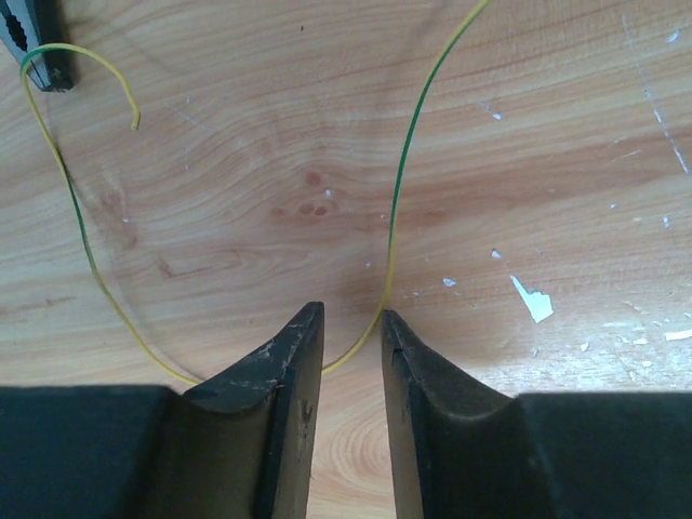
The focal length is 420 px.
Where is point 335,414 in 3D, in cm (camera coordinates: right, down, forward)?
(-0.7, 6.2, 17.2)

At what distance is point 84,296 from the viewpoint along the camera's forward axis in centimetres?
19.7

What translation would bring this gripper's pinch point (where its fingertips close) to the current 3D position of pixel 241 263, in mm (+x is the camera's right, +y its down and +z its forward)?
(-43, -19, 16)

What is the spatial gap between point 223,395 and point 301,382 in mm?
24

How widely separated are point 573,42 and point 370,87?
5.8 centimetres

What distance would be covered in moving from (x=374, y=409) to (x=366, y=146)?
99 millimetres

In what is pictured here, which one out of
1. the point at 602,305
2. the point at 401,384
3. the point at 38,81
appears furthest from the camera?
the point at 38,81

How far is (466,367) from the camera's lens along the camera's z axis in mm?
149

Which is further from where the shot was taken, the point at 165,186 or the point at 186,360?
the point at 186,360

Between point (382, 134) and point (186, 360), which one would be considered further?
point (186, 360)

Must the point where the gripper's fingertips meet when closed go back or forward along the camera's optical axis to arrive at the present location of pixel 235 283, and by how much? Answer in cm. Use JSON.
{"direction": "forward", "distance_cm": 2.0}

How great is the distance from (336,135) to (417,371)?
0.281ft

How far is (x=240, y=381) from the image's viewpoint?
82 millimetres

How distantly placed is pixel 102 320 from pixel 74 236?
41 millimetres

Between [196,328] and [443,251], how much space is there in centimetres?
11.0

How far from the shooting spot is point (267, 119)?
5.77 inches

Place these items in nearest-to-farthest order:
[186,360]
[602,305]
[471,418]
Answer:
[471,418] → [602,305] → [186,360]

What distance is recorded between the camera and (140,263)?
18.1cm

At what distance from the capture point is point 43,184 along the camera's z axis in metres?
0.186

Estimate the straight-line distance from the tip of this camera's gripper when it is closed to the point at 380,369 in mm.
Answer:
26

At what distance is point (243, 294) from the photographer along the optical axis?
16.9cm

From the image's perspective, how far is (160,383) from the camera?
20.4 cm

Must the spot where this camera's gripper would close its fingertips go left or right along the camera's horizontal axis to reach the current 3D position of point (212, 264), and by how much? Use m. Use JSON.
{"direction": "left", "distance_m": 0.056}

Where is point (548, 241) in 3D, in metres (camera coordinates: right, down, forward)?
(0.061, -0.007, 0.130)

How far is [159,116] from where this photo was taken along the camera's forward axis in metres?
0.159

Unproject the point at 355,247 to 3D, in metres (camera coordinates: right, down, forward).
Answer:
(0.001, -0.006, 0.150)

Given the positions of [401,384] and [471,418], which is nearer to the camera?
[471,418]
